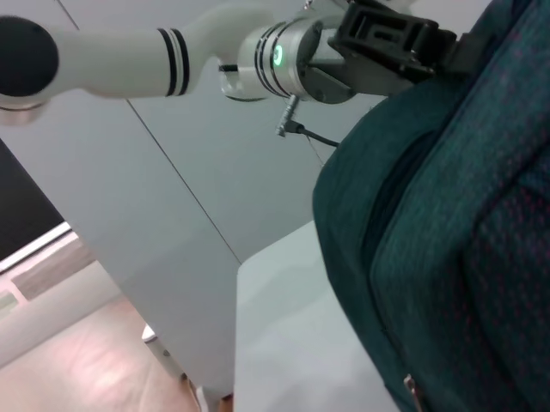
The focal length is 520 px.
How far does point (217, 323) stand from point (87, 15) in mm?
1006

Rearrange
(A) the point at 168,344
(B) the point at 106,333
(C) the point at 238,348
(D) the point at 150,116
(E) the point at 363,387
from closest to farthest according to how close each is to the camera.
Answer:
(E) the point at 363,387 → (C) the point at 238,348 → (D) the point at 150,116 → (A) the point at 168,344 → (B) the point at 106,333

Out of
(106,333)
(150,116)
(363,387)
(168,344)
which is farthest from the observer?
(106,333)

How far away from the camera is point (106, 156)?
57.68 inches

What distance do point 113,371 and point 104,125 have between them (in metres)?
1.642

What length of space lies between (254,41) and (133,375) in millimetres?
2343

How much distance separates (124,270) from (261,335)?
1.201 metres

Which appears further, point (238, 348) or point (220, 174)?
point (220, 174)

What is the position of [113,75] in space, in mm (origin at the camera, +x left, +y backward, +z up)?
(133, -416, 106)

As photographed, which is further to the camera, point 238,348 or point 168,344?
point 168,344

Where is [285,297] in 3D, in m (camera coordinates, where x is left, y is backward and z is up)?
(-0.005, -0.575, -0.099)

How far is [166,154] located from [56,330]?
2728 mm

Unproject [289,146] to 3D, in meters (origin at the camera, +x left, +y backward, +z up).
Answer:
(-0.023, -1.460, 0.174)

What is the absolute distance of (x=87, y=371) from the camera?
9.258 ft

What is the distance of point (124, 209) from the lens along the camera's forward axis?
1.536 m

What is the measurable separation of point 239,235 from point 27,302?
8.739 feet

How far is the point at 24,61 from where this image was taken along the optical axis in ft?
1.215

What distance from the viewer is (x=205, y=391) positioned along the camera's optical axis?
187.1 centimetres

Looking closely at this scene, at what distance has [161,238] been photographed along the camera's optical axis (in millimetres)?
1585

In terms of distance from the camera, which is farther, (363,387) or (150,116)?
(150,116)

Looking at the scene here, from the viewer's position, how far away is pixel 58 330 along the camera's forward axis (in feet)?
12.005

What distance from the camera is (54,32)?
0.384 meters

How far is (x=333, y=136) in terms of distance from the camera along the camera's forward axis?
4.665 feet
